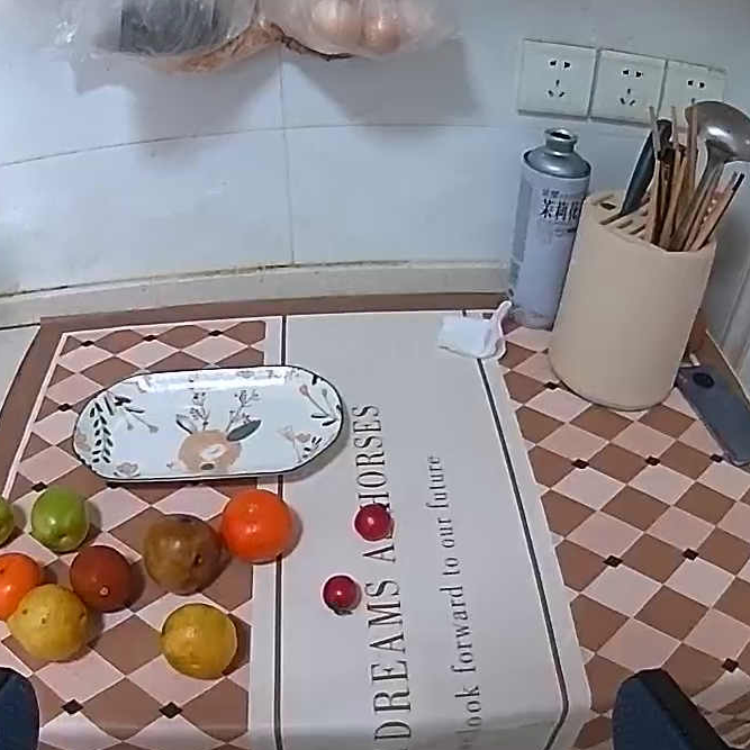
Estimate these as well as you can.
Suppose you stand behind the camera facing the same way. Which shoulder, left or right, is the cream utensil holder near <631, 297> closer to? right
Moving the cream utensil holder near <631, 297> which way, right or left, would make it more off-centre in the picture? right
